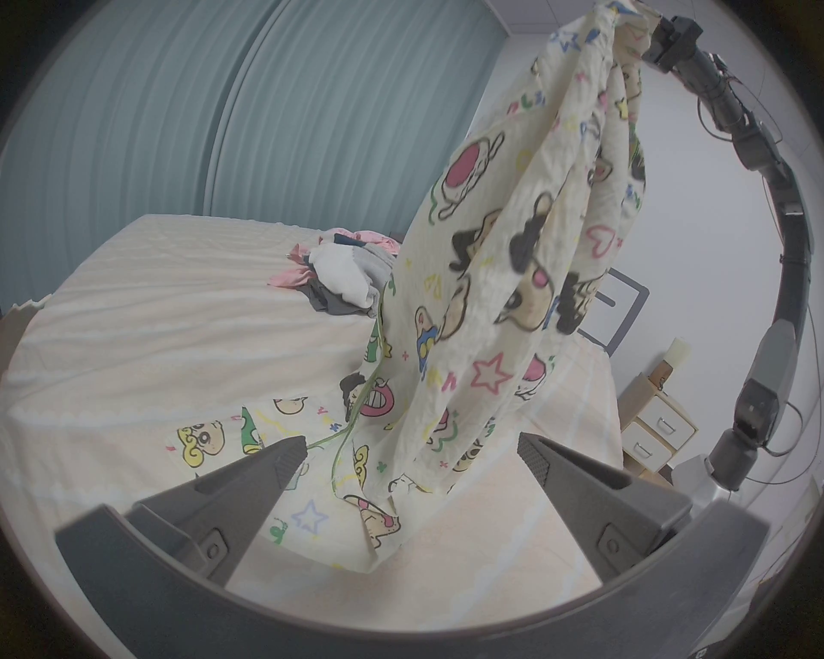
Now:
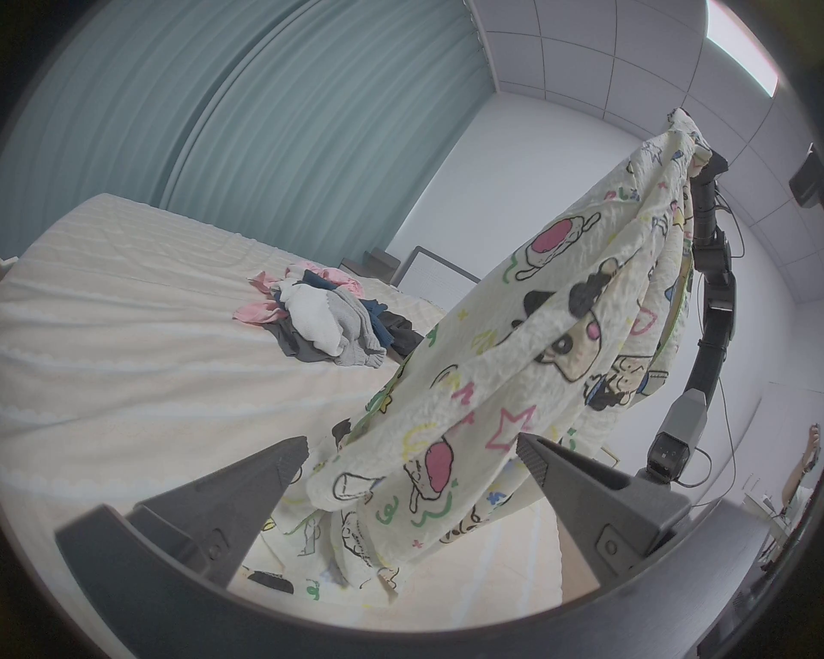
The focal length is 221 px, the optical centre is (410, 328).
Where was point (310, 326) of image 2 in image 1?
[336, 279]
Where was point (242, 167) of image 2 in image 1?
[271, 163]
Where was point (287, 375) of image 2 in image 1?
[313, 326]
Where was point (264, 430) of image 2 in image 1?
[278, 371]
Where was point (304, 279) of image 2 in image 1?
[333, 242]
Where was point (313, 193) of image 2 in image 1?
[346, 173]
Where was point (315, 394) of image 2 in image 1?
[340, 341]
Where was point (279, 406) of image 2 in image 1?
[298, 351]
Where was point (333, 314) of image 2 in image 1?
[358, 265]
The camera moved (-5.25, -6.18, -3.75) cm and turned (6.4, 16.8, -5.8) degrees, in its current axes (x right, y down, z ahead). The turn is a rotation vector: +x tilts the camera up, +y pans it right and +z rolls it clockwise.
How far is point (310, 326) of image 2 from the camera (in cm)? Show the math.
Match in image 1: (336, 279)
Lens distortion: small
With the camera's turn undone = (336, 279) rotated by (-6.4, -16.8, 5.8) degrees = (262, 287)
Parallax in x = 262 - 310 = -48 px
Pixels from centre = 262 - 410 = -148 px
Depth = (focal length * move right - pixels from centre * move ahead) / parallax = (221 * (-5.25) - (-148) * (-3.75)) / (-48) = (-1160.25 - 555) / (-48) = -1715.25 / (-48) = 35.7 cm
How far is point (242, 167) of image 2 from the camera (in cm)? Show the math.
Match in image 1: (271, 163)
Lens distortion: too large to triangulate
Estimated depth ~ 78.3 cm
